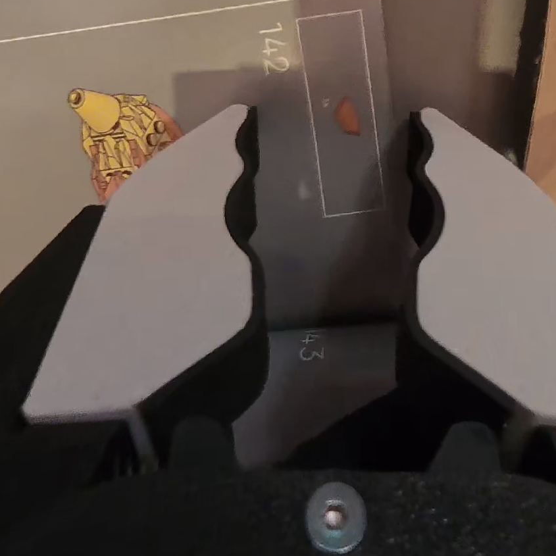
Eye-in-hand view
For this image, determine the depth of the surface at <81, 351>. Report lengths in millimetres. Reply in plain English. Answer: The depth of the surface at <81, 351> is 76 mm.
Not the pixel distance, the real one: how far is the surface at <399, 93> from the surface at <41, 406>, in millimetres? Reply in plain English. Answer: The estimated distance from the surface at <41, 406> to the surface at <399, 93> is 109 mm.
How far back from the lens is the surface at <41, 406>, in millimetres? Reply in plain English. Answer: The camera sees the surface at <41, 406> at a depth of 71 mm.
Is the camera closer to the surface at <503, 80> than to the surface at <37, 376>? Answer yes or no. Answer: No
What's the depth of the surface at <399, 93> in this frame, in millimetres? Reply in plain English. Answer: As far as I can tell, the surface at <399, 93> is 134 mm from the camera.
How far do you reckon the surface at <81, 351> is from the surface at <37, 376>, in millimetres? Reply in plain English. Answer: The surface at <37, 376> lies at a distance from the surface at <81, 351> of about 5 mm.
